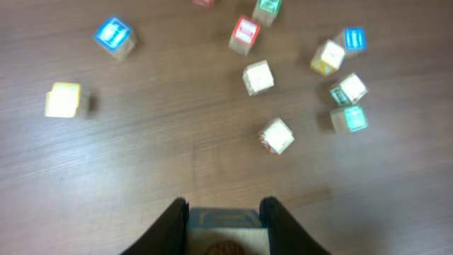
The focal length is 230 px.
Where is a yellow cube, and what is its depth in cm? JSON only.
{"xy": [66, 100], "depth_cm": 27.1}
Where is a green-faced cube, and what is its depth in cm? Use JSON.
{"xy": [348, 117], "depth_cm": 31.1}
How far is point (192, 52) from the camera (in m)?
0.32
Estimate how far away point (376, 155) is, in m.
0.35
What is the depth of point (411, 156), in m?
0.35
